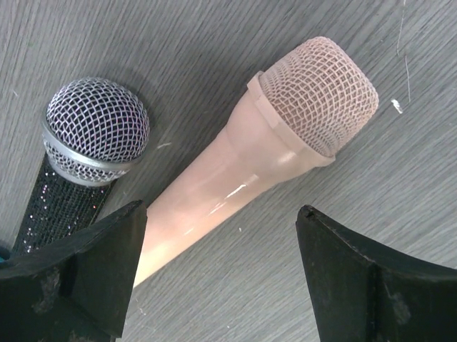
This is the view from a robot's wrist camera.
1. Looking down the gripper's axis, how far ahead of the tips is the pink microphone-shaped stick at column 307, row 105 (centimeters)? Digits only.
0.8
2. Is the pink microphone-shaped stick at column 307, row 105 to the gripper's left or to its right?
right
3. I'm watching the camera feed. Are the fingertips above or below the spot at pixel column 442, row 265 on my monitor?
above
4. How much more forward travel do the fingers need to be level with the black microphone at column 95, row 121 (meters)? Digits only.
0.024
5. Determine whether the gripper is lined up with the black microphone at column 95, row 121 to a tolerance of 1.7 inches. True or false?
false
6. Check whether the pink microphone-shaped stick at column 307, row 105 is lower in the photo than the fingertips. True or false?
false
